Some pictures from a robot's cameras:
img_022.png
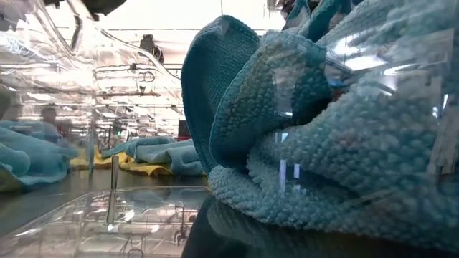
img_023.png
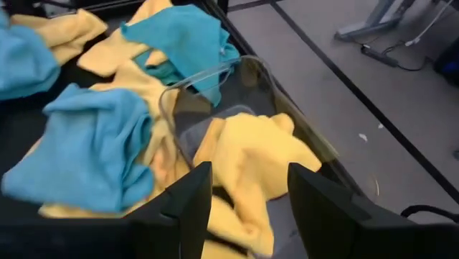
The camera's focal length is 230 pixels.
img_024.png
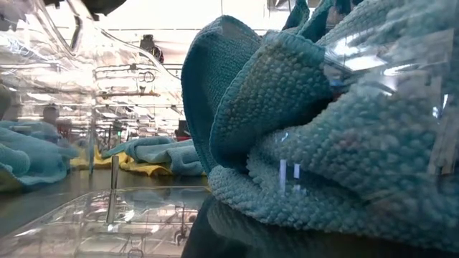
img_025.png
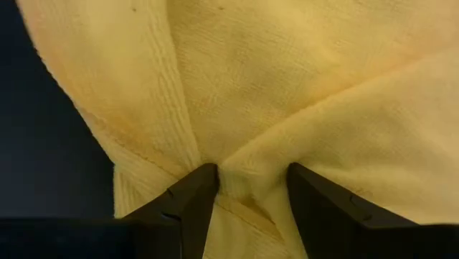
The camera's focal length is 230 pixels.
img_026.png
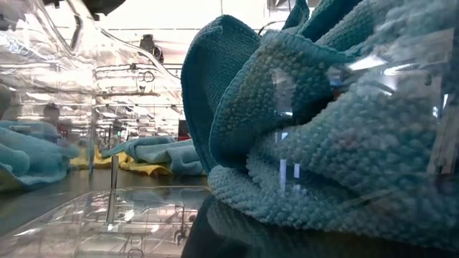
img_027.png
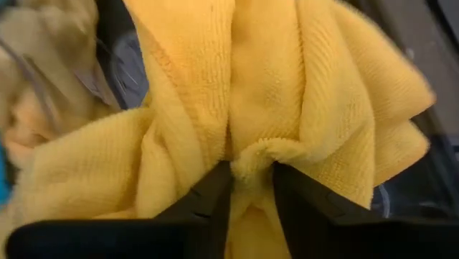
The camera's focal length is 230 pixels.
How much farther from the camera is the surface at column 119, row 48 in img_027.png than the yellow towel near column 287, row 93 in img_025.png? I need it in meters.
0.08
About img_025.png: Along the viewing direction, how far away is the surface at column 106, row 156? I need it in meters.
0.10
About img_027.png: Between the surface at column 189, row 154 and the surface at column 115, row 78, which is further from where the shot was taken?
surface at column 115, row 78
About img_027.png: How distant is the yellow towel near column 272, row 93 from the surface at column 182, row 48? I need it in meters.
0.04
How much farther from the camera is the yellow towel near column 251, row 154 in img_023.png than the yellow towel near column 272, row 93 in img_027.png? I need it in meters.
0.18
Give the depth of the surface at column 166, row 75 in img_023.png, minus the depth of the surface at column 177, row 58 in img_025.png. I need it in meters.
0.33
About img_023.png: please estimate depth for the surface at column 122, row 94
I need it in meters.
0.35
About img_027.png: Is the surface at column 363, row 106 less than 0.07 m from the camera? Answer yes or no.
No.
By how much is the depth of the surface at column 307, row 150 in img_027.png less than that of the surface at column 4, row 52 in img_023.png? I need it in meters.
0.27
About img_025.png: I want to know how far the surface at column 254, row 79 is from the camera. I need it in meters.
0.10
